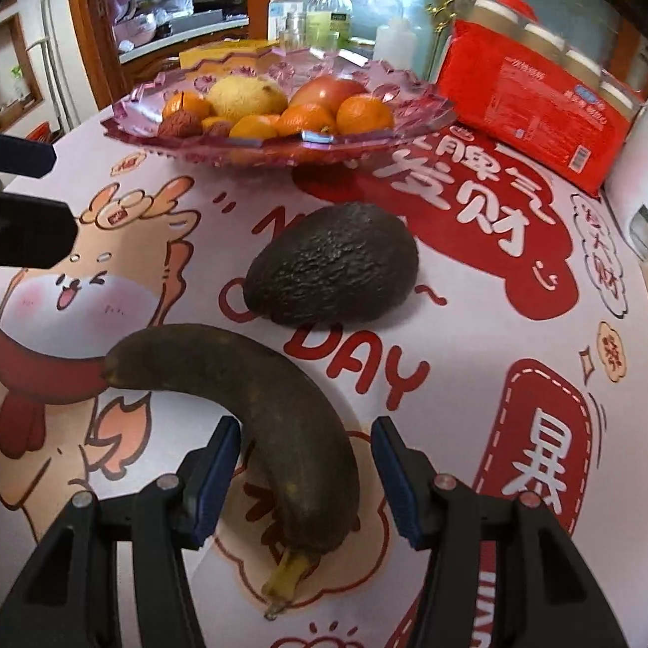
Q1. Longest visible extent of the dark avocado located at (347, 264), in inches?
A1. 2.9 in

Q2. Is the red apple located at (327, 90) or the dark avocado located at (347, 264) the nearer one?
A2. the dark avocado

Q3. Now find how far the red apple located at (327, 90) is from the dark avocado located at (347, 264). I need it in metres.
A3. 0.163 m

